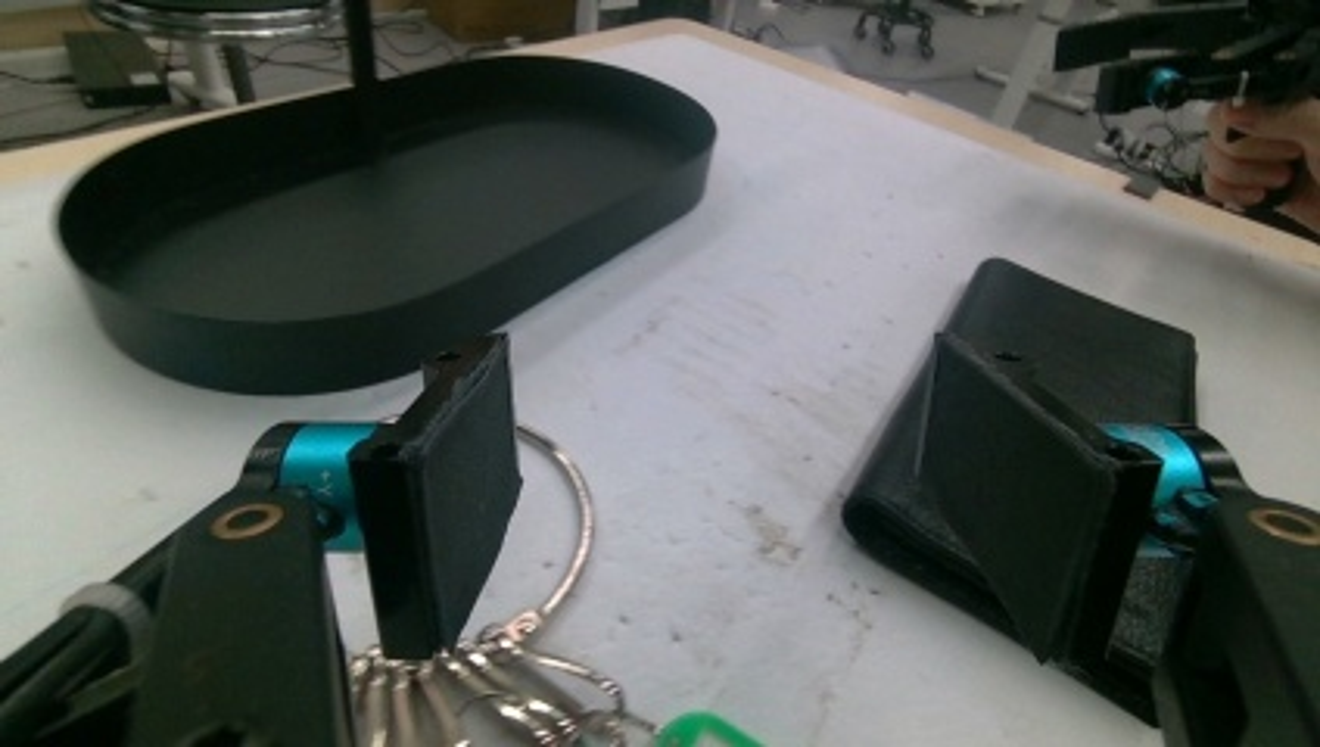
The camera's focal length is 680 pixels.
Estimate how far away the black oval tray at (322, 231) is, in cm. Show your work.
Real span ~ 24.2 cm
Opposite edges: (89, 293), (707, 160)
Apparent span = sqrt((707 - 89)**2 + (293 - 160)**2) = 632 px
Depth = focal length * real span / apparent span = 680 * 24.2 / 632 = 26.0 cm
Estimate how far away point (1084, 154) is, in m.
2.40
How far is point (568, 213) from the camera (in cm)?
32.6
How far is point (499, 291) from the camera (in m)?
0.24
